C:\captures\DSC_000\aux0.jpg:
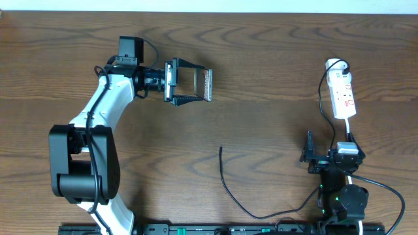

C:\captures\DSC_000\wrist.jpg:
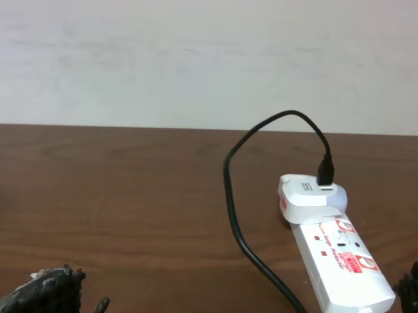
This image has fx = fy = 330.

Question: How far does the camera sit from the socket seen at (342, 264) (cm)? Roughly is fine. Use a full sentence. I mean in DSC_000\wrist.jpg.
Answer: Looking through the camera, the socket seen at (342, 264) is about 30 cm away.

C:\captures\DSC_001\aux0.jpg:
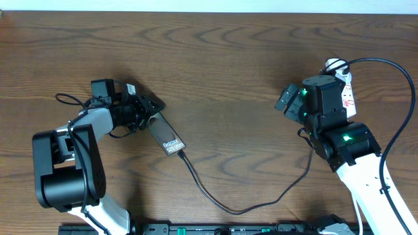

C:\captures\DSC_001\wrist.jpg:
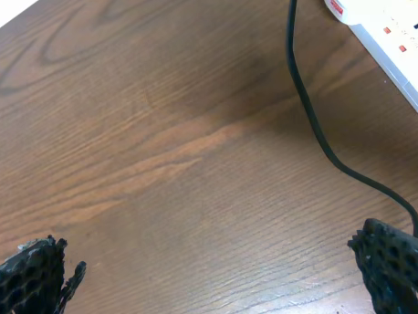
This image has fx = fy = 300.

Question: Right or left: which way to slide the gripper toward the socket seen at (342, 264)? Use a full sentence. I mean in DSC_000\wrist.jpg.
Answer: Compared with the jaws, the socket seen at (342, 264) is off to the right.

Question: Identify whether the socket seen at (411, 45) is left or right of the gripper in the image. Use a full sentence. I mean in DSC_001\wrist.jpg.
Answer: To grasp the socket seen at (411, 45), the jaws have to slide right.

